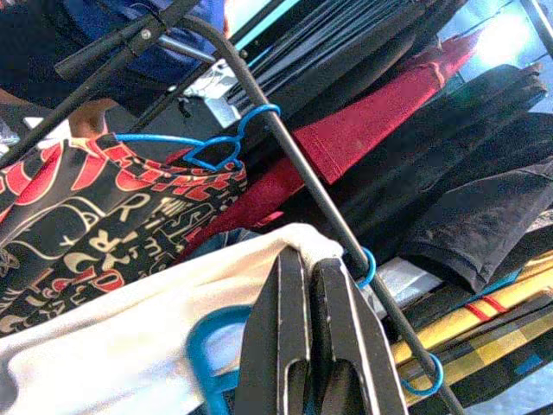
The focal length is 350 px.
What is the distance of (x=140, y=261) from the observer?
0.467m

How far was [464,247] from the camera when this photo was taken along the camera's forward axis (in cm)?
43.3

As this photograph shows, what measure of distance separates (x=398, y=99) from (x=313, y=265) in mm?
448

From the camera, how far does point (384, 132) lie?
47.5 cm

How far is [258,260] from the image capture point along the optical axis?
0.397 ft

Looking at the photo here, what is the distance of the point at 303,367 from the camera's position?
0.226ft

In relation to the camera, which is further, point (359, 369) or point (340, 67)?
point (340, 67)

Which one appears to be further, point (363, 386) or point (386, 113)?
point (386, 113)

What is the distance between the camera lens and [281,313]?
0.076 meters

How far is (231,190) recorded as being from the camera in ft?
1.682

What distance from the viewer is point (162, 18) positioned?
1.214 feet

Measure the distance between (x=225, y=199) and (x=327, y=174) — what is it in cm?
15.6

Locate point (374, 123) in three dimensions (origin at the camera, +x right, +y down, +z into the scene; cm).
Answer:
(13.0, -11.2, 47.8)

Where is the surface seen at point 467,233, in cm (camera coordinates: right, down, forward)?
(23.9, 3.4, 44.3)

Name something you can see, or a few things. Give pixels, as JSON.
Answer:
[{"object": "shirt cloth", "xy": [130, 345]}]

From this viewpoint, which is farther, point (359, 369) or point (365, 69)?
point (365, 69)

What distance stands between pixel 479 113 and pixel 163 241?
0.498m
